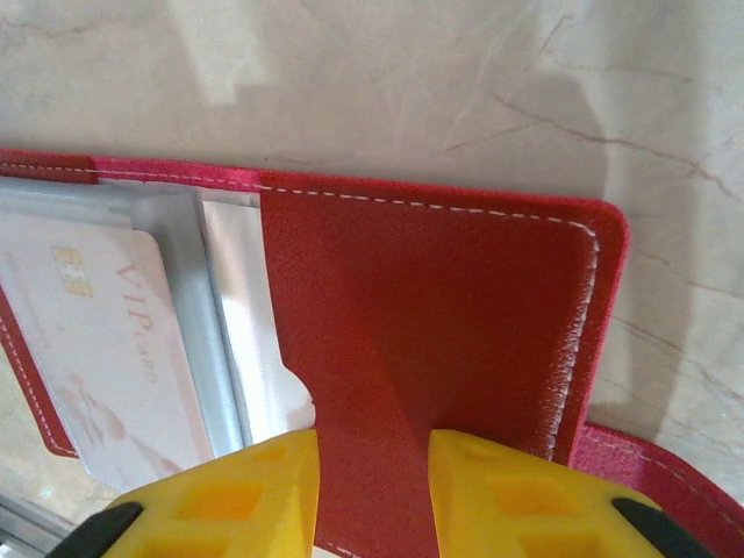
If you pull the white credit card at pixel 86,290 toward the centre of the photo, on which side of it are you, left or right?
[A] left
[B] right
[B]
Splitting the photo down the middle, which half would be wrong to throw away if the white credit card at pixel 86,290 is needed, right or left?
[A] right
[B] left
[B]
